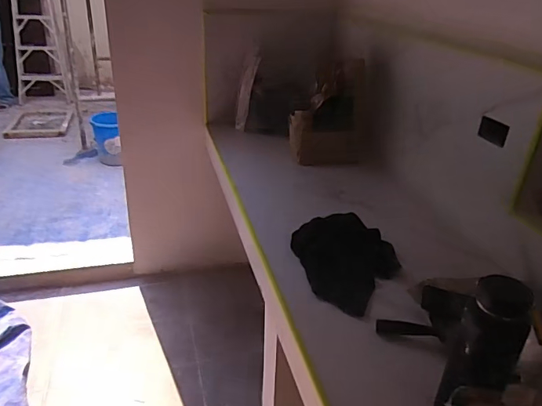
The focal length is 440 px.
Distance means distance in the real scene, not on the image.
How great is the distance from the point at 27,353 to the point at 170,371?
0.713 m

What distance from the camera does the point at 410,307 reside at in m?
1.027

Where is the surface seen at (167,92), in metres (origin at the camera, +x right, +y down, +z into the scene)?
(-0.563, -0.599, 2.393)

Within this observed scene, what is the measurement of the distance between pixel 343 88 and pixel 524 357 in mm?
1169

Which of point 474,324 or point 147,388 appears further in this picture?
point 147,388

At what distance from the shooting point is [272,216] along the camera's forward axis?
1470 mm

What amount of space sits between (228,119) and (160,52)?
496mm

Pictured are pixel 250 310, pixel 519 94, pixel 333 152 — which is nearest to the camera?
pixel 519 94

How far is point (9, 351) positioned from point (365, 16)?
219.0cm

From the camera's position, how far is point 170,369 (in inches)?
79.91

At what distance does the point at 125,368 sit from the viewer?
2.066 meters

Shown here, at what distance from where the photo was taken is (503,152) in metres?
1.180

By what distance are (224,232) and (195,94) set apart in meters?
0.804

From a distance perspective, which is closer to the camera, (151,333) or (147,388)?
(147,388)

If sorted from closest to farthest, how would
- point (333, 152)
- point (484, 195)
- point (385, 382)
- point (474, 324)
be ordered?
1. point (474, 324)
2. point (385, 382)
3. point (484, 195)
4. point (333, 152)

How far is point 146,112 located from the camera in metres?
2.380

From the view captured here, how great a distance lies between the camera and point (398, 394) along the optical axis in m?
0.833

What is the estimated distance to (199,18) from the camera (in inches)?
86.80

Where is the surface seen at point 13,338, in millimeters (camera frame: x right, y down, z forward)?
(-1268, 670, 2168)

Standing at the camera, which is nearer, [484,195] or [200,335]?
[484,195]

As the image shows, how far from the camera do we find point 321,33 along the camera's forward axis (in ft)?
6.827

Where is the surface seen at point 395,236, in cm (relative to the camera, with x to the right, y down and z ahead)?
(41.6, 11.1, 147.1)

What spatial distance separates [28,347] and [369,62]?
205.8 cm
